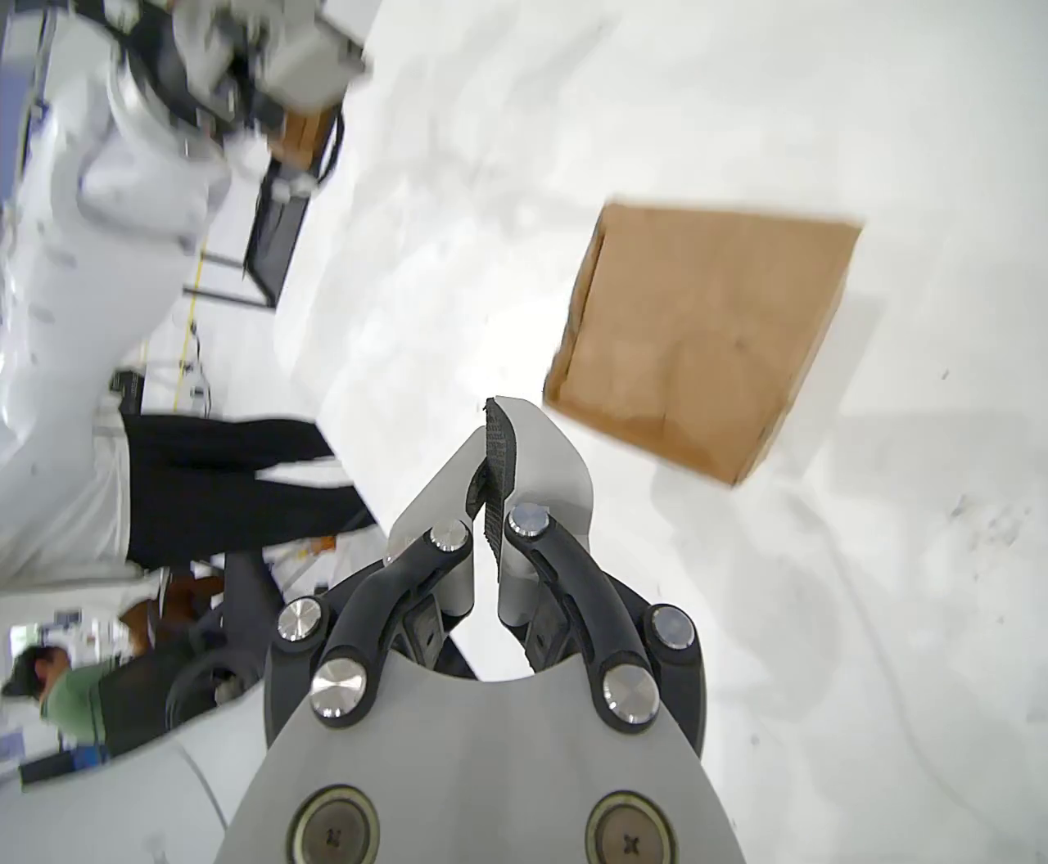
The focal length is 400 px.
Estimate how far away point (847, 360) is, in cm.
15.9
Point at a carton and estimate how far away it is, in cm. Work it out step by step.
Pixel: (706, 334)
Edge pixels: (648, 452), (737, 211)
Apparent size = sqrt((737 - 648)^2 + (452 - 211)^2) = 257 px
Actual size ≈ 8.4 cm
Depth = focal length * actual size / apparent size = 400 * 8.4 / 257 = 13.1 cm
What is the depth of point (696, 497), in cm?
19.9
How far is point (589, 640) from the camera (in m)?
0.06
